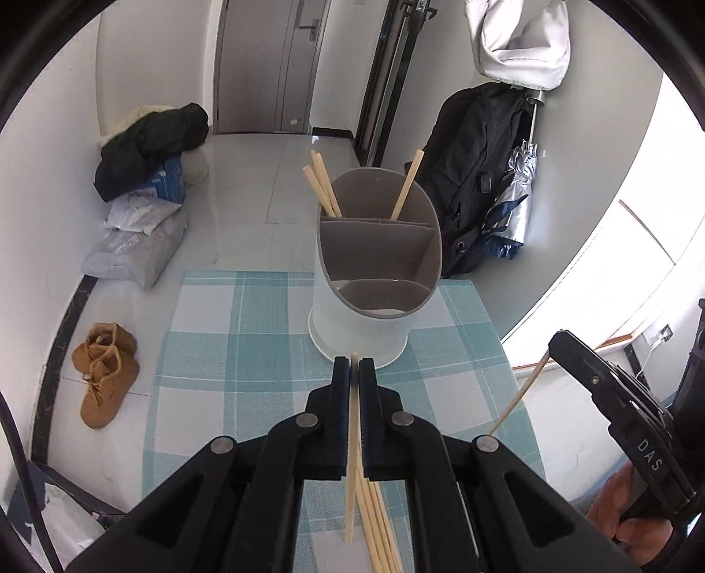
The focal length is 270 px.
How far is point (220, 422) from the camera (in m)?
0.219
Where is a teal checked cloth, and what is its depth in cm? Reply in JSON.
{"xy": [229, 335], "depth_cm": 28.3}
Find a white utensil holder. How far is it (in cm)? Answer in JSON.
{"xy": [359, 318], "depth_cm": 21.1}
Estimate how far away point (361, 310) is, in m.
0.208
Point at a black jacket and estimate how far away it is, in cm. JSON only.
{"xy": [150, 146], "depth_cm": 63.9}
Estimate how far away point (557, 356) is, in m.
0.121
